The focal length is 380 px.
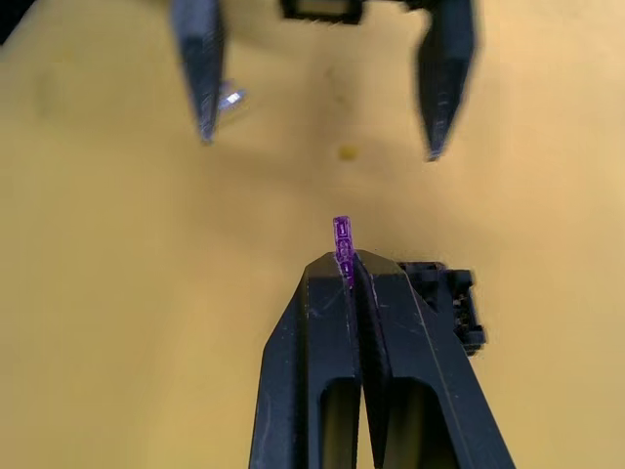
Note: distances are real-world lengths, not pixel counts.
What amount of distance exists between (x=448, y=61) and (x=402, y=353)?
102 mm

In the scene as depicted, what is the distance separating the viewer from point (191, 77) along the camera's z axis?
12.2 cm

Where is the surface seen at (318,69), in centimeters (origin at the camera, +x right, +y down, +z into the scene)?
(0.1, -9.3, 22.0)

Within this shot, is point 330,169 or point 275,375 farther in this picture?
point 330,169

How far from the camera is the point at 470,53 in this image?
125 mm

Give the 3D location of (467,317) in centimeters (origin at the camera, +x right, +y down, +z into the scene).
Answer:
(6.5, 3.7, 16.7)

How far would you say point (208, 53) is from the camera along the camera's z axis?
11.9 cm

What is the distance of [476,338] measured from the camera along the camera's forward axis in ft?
0.53

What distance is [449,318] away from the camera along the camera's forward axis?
0.534ft

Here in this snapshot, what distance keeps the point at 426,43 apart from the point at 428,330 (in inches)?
4.39

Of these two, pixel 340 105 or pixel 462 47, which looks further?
pixel 340 105

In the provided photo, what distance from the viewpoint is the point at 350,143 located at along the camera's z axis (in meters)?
0.21

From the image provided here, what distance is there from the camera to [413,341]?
64 mm

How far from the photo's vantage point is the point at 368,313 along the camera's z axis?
0.236 ft

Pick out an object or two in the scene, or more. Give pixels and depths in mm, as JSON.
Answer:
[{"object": "box", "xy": [445, 293], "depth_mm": 166}, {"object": "purple fuse", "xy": [341, 238], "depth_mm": 102}]

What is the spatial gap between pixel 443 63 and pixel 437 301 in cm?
9.2

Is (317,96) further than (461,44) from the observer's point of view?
Yes

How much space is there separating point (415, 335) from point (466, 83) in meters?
0.10
